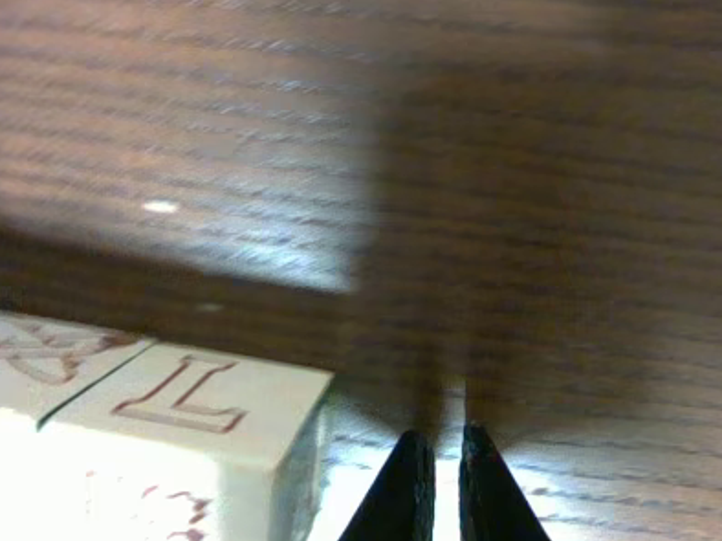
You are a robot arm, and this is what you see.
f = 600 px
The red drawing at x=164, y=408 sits 42 mm from the gripper's fingertips.
